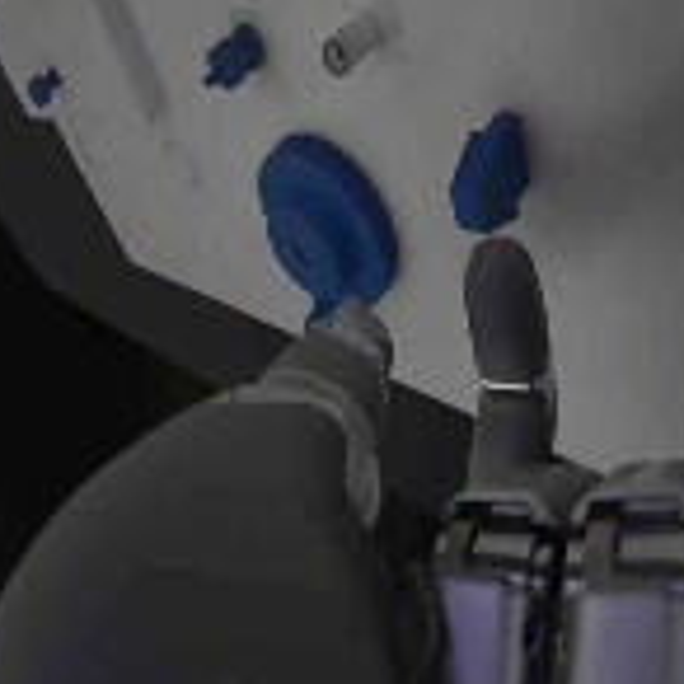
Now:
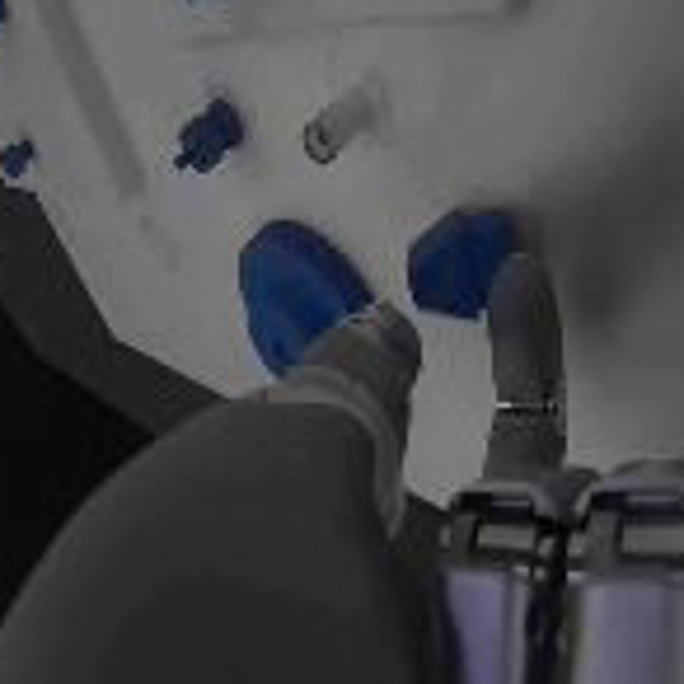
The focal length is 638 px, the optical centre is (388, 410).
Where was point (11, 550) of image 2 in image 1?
[23, 486]
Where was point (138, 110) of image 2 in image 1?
[164, 37]
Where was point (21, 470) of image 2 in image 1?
[32, 407]
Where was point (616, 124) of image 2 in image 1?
[593, 38]
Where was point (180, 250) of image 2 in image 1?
[201, 168]
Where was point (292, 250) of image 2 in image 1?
[310, 160]
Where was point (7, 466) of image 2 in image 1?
[18, 403]
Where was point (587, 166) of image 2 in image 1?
[570, 75]
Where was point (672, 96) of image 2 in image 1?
[639, 13]
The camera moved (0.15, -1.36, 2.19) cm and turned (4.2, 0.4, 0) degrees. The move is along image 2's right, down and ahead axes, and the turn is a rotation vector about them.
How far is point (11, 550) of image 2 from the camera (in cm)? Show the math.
Same point in image 1: (23, 486)
Lens distortion: too large to triangulate
Depth by eye ≈ 108.6 cm
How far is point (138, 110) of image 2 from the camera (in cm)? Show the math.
Same point in image 1: (164, 37)
Lens distortion: too large to triangulate
Depth by eye ≈ 21.7 cm
